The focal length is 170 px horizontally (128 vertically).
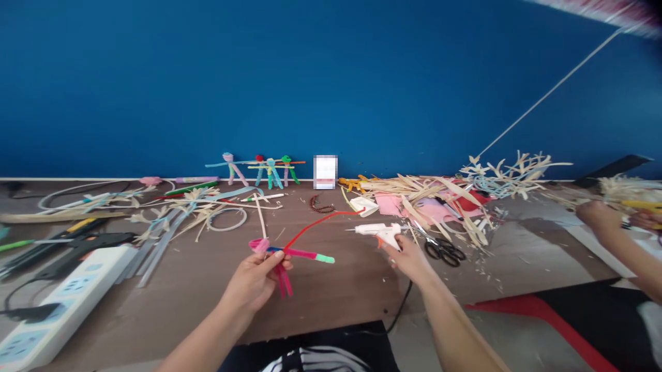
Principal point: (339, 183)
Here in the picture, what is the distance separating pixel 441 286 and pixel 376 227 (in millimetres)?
167

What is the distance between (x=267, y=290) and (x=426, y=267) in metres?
0.269

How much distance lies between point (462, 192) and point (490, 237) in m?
0.193

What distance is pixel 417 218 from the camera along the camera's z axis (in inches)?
20.43

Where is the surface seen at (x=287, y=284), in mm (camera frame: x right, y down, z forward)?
(-83, 216, 269)

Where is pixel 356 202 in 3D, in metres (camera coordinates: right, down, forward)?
(0.051, 0.073, 0.506)

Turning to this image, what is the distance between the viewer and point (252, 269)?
0.814 feet

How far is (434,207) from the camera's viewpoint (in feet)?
1.840

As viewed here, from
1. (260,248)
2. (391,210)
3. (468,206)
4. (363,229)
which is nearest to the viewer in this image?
(260,248)

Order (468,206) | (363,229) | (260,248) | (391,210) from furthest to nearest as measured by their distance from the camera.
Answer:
1. (468,206)
2. (391,210)
3. (363,229)
4. (260,248)

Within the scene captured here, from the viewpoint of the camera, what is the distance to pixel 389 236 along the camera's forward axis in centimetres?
36.8

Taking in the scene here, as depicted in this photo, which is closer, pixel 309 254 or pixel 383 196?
pixel 309 254

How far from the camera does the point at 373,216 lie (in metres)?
0.516

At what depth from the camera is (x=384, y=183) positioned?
0.629m

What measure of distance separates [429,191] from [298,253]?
1.759ft

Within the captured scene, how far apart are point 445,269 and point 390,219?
0.642 feet

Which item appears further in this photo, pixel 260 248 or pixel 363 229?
pixel 363 229

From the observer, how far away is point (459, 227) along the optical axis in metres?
0.514

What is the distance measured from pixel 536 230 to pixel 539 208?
17.0cm

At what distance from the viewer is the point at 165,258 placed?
1.111ft

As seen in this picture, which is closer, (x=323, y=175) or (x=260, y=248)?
(x=260, y=248)

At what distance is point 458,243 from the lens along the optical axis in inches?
18.34

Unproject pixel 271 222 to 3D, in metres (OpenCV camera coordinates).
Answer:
(-0.181, 0.138, 0.445)
